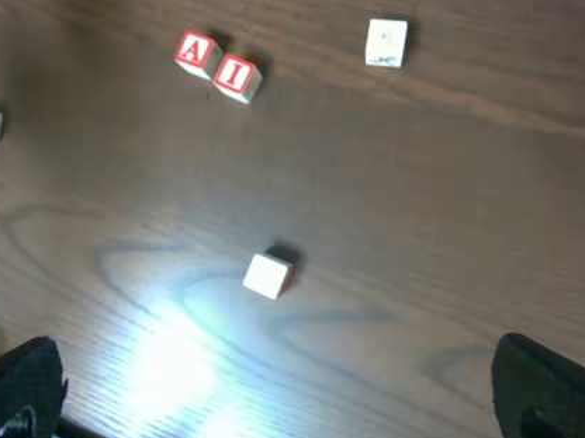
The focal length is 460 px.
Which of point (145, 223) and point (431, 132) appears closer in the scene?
point (431, 132)

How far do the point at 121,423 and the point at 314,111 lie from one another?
0.347 meters

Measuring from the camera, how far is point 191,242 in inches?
16.90

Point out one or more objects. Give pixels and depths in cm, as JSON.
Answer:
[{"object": "cube", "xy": [196, 51], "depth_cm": 40.5}]

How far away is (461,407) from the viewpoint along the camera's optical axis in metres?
0.384

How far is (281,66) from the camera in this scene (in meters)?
0.423

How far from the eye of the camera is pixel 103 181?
448mm

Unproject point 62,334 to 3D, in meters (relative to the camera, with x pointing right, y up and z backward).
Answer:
(-0.230, -0.116, -0.447)

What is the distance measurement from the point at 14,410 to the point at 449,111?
1.273 ft

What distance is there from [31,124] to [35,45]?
86 millimetres

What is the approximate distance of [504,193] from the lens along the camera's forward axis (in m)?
0.386

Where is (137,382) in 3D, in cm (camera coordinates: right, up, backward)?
(-14.8, -15.6, -43.2)

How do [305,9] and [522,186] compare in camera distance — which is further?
[305,9]

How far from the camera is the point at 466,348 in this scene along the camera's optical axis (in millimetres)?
385

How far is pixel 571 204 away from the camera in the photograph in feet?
1.237

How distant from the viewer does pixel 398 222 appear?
1.310ft

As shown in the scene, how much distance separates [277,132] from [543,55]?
23.4 centimetres

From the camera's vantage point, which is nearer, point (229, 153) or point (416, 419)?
point (416, 419)
